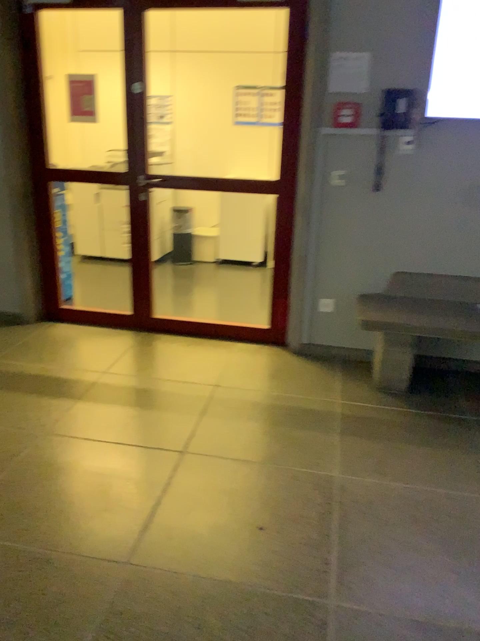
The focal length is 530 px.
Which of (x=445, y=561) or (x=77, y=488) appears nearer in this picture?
(x=445, y=561)

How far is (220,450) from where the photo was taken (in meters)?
2.45

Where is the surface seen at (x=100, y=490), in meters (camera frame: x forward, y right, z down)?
(2.14, -0.56, 0.71)

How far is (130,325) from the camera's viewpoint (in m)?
3.83

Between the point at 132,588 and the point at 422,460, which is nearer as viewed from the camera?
the point at 132,588

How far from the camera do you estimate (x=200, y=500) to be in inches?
83.2

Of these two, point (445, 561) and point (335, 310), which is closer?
point (445, 561)

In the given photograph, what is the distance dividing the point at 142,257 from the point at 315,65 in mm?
1661

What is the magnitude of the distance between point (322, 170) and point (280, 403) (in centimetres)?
140

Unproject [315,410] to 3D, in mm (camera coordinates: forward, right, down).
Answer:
(2824, 404, 516)

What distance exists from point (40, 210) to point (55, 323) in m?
0.81

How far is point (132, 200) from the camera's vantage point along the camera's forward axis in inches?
140

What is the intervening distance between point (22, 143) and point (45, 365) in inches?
61.0

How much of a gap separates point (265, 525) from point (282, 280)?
1871 mm

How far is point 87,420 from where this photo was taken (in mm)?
2635

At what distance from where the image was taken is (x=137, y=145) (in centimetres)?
345

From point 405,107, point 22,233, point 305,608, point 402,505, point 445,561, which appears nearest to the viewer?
point 305,608

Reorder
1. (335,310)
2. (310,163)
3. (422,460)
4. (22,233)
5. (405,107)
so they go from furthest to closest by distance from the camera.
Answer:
(22,233), (335,310), (310,163), (405,107), (422,460)

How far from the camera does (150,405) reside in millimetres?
2803

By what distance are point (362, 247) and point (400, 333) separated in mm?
628

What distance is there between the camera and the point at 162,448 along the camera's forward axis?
2441 mm

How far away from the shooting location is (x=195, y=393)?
2.96 meters

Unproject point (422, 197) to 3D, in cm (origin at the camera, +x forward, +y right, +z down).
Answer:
(311, 108, -68)
